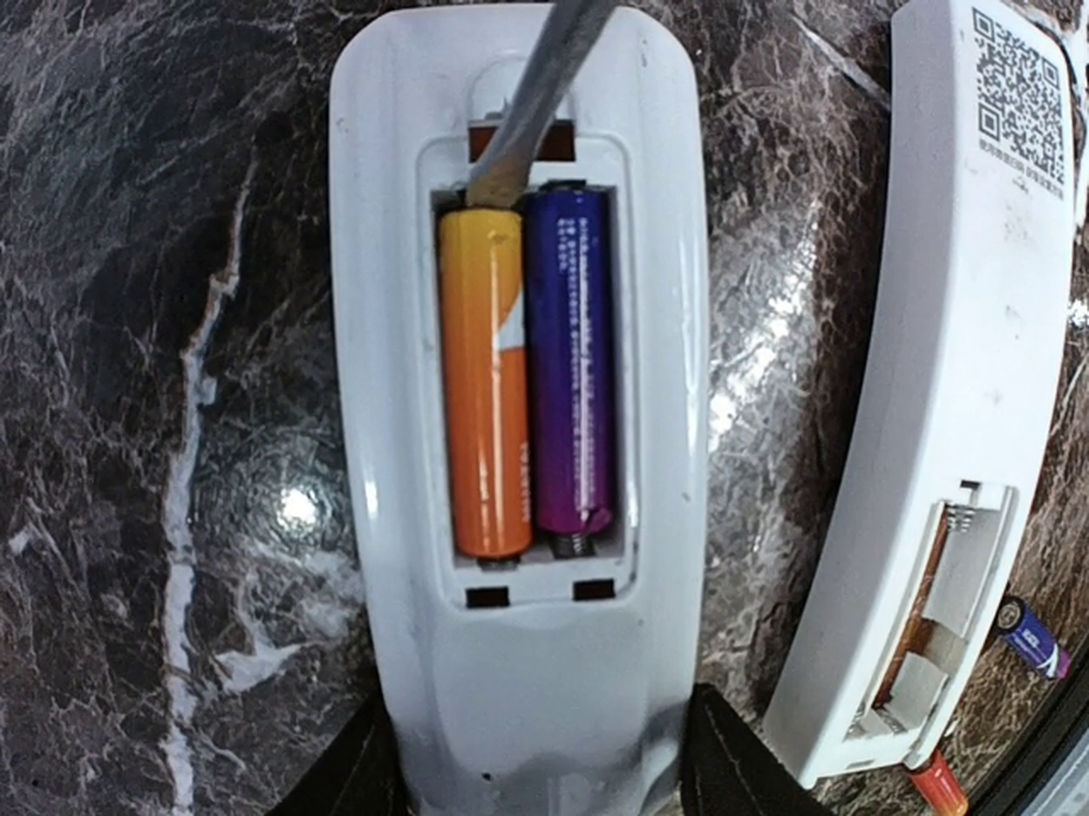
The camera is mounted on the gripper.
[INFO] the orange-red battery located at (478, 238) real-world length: 4.2 centimeters
